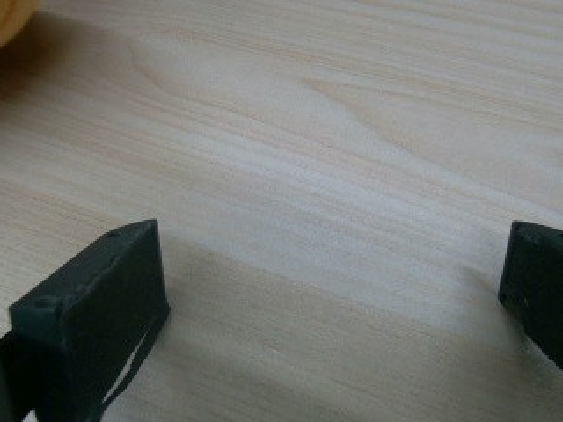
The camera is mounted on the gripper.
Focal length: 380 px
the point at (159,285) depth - 8.4cm
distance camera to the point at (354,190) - 11.4cm
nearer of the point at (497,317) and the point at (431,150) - The point at (497,317)
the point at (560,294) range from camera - 6.9cm
